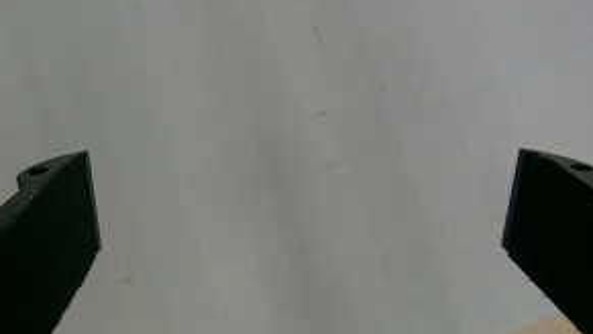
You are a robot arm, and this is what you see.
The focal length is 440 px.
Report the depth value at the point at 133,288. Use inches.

8.7

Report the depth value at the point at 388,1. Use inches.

9.2

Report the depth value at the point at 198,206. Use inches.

8.8

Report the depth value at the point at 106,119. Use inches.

8.6

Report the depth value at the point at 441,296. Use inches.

9.4

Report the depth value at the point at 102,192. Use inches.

8.6

